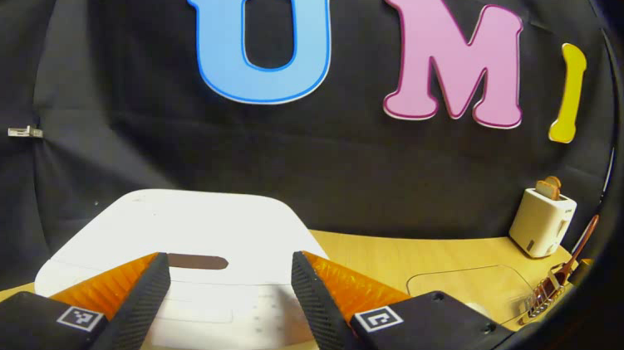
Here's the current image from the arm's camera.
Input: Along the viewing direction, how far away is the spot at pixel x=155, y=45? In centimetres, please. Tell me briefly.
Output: About 45.9 centimeters.
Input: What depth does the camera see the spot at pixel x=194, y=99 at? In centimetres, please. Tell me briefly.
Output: Roughly 51.3 centimeters.
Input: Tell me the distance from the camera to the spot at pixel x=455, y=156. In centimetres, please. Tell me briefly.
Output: Around 53.6 centimeters.
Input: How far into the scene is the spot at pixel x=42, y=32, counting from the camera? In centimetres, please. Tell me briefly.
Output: Approximately 33.5 centimeters.
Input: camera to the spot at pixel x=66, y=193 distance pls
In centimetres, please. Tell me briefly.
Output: Roughly 50.8 centimeters.
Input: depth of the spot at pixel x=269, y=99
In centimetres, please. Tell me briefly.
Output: Estimated at 49.6 centimeters.
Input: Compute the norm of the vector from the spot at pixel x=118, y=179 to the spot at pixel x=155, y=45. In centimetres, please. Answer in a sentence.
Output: It's about 43.9 centimeters.
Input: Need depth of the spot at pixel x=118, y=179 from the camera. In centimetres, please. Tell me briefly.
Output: About 60.1 centimeters.
